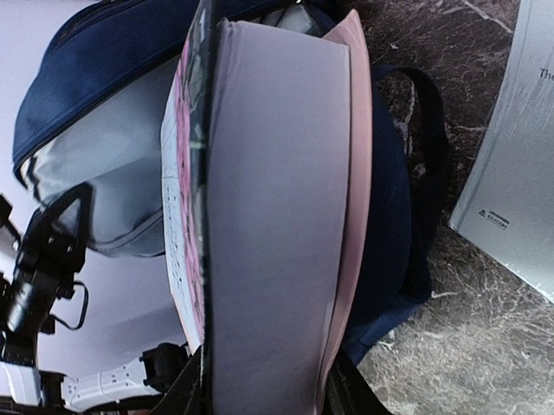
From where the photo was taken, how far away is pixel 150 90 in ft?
0.650

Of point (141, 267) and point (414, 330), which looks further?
point (141, 267)

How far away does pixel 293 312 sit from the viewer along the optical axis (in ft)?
0.224

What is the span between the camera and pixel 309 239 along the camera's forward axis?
68 millimetres

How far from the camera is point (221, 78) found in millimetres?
59

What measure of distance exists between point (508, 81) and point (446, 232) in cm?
11.5

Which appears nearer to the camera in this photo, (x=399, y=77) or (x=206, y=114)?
(x=206, y=114)

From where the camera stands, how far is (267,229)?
65 millimetres

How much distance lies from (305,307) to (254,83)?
54 millimetres

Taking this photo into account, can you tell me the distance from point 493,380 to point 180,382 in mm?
205

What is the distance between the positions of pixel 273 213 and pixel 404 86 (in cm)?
22.4

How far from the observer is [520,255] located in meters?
0.127

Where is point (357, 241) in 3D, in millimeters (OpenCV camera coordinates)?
(22, 8, 71)

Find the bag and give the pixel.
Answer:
(94,69)

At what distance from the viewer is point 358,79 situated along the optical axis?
0.069 meters

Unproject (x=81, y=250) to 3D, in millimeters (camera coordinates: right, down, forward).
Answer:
(-182, 41, 247)

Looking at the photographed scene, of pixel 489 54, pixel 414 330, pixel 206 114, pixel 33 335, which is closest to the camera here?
pixel 206 114

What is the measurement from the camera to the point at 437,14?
0.613 feet
